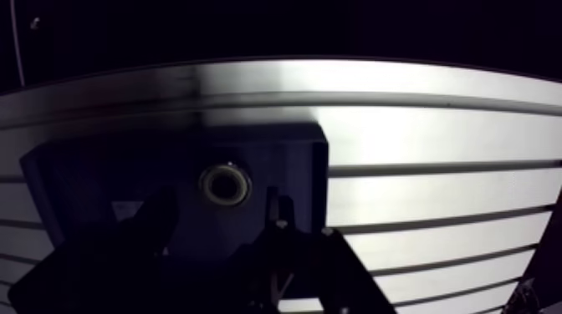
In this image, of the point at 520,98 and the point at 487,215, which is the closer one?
the point at 520,98

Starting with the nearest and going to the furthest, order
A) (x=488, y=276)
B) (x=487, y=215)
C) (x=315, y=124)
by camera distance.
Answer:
(x=315, y=124) < (x=487, y=215) < (x=488, y=276)

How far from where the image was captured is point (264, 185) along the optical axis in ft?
0.686

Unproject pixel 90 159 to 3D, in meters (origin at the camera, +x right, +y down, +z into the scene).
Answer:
(-0.133, -0.004, 0.200)

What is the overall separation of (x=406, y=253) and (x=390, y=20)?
18.3 centimetres

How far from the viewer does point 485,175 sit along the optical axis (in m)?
0.216

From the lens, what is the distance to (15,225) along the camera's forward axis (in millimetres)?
237

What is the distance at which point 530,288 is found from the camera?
1.541m

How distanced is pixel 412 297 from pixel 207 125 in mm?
246

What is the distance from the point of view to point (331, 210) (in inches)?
8.87

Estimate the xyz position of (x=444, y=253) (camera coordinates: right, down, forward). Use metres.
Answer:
(0.148, 0.078, 0.250)

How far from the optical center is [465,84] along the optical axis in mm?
185

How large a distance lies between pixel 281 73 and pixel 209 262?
0.152m

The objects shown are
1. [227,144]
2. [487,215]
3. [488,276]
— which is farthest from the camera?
[488,276]

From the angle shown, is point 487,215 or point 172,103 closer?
point 172,103

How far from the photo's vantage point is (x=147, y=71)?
18.0 cm

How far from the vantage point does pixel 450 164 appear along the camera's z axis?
21.4 centimetres

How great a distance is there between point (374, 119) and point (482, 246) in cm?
17.6

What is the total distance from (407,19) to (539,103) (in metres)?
0.136

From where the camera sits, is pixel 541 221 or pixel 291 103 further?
pixel 541 221

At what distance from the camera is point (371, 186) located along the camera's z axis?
0.218m

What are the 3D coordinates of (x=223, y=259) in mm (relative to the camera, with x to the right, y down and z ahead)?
(-42, 72, 238)

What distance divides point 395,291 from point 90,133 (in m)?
0.288
